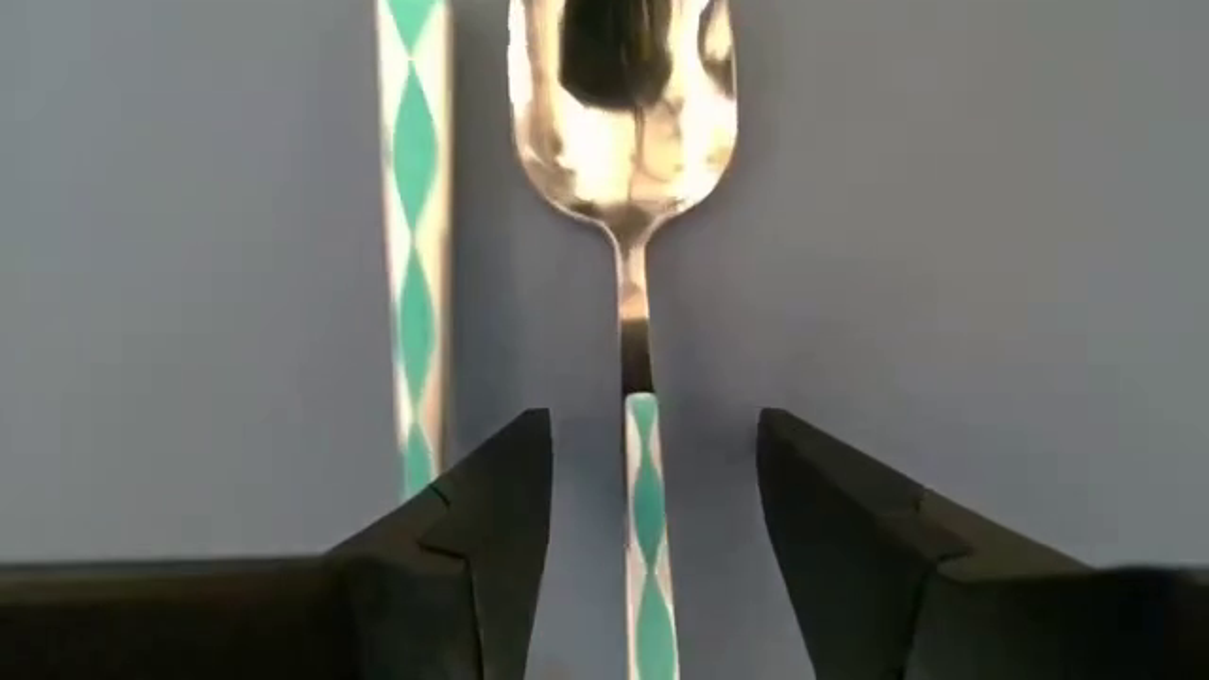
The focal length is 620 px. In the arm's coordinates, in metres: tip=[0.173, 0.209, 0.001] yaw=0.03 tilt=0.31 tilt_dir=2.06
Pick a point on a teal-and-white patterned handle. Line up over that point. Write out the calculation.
Teal-and-white patterned handle: pixel (645, 493)
Where the gripper would land: (661, 439)
Gap right in the image ~ -0.003 m
Gap up in the image ~ -0.010 m
Image right, in the arm's axes = (cos(yaw), sin(yaw)) = (cos(0.03), sin(0.03)) = (1.000, 0.030)
Image up, in the arm's axes = (-sin(yaw), cos(yaw)) = (-0.030, 1.000)
Move = gap right * image right + gap up * image up = -0.003 * (1.000, 0.030) + (-0.010) * (-0.030, 1.000) = (-0.003, -0.010) m
New position = tip + move = (0.173, 0.209) + (-0.003, -0.010) = (0.170, 0.199) m
Distance to move = sqrt((-0.003)**2 + (-0.010)**2) = 0.010 m
Lined up already (within 0.02 m)? 0.010 < 0.02, so yes
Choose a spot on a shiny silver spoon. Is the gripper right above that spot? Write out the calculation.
Shiny silver spoon: pixel (624, 95)
Where the gripper would land: (661, 439)
Gap right in the image ~ -0.007 m
Gap up in the image ~ 0.060 m
Image right, in the arm's axes = (cos(yaw), sin(yaw)) = (cos(0.03), sin(0.03)) = (1.000, 0.030)
Image up, in the arm's axes = (-sin(yaw), cos(yaw)) = (-0.030, 1.000)
Move = gap right * image right + gap up * image up = -0.007 * (1.000, 0.030) + 0.060 * (-0.030, 1.000) = (-0.009, 0.060) m
New position = tip + move = (0.173, 0.209) + (-0.009, 0.060) = (0.164, 0.269) m
Distance to move = sqrt((-0.009)**2 + 0.060**2) = 0.061 m
Lined up (within 0.02 m)? 0.061 >= 0.02, so no
